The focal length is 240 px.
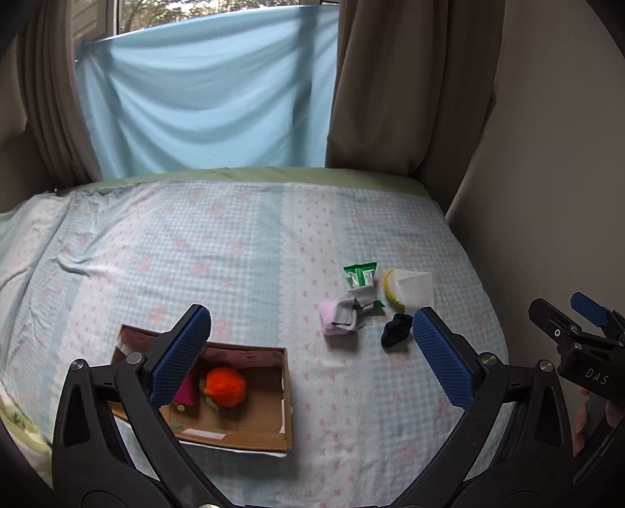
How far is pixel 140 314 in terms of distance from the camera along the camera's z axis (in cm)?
43.8

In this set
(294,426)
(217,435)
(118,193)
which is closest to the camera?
(217,435)

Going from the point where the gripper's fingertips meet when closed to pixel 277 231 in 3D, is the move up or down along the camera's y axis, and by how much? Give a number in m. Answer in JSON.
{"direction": "up", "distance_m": 0.054}

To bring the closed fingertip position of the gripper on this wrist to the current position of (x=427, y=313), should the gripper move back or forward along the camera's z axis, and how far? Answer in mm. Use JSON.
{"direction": "back", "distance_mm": 30}

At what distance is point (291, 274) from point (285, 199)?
27.0 cm

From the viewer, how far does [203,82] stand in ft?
2.513

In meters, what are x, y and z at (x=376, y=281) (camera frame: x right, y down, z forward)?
(0.151, 0.102, 0.558)

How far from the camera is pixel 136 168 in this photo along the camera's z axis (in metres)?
1.005

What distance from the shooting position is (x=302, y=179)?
31.95 inches

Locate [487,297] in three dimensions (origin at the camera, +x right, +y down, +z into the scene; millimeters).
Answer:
(468, 158, 507)

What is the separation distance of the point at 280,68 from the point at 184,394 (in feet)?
3.460

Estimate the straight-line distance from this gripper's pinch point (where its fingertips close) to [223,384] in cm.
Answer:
32.0

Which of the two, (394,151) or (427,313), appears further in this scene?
(394,151)

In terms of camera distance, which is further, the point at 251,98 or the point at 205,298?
the point at 251,98

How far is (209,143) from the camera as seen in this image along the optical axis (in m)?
0.979

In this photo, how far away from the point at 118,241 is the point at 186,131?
2.003 feet

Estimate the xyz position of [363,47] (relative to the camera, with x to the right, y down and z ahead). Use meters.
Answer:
(0.153, -0.585, 0.553)

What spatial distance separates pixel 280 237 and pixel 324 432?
1.567ft

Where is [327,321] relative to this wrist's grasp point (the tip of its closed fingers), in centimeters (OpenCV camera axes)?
(2.7, 12.1, 30.8)

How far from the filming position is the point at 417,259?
0.608 m

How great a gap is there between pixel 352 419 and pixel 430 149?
2.963ft

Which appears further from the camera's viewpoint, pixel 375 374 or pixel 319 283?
pixel 319 283

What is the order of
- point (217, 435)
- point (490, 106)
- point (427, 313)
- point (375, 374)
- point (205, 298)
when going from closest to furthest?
point (427, 313)
point (217, 435)
point (375, 374)
point (205, 298)
point (490, 106)

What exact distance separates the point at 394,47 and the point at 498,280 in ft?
2.744

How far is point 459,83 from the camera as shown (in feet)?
1.946

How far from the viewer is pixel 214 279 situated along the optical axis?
530 millimetres

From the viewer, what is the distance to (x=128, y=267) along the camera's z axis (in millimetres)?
515
